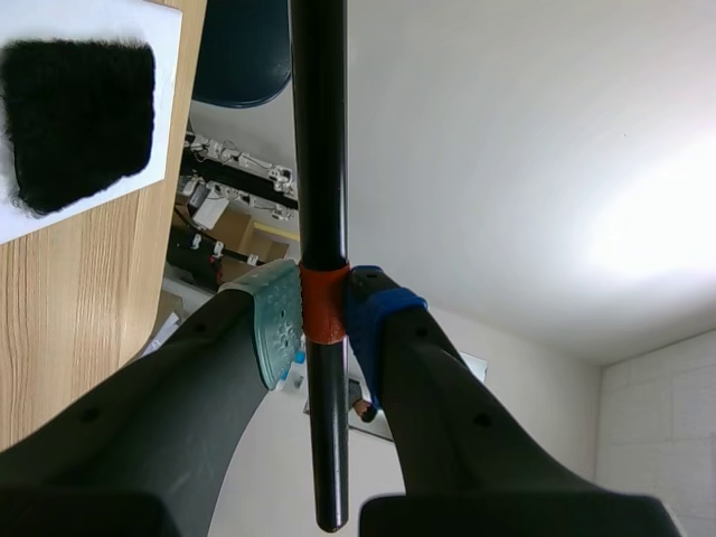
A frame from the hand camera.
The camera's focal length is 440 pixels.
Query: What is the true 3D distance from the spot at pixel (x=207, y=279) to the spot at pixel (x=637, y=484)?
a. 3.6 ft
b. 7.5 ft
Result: b.
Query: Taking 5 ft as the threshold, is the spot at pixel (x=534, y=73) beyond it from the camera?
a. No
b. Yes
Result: a.
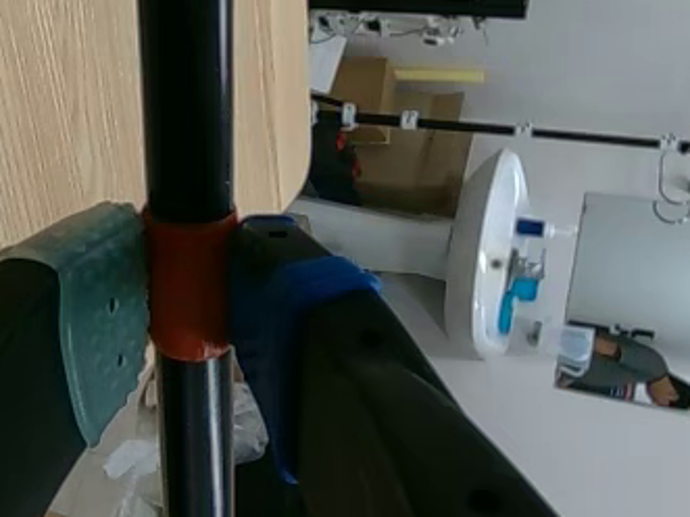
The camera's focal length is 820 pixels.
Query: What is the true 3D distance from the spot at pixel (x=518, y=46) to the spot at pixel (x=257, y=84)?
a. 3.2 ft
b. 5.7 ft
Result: b.
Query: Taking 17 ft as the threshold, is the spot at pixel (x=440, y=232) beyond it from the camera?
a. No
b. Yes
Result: a.
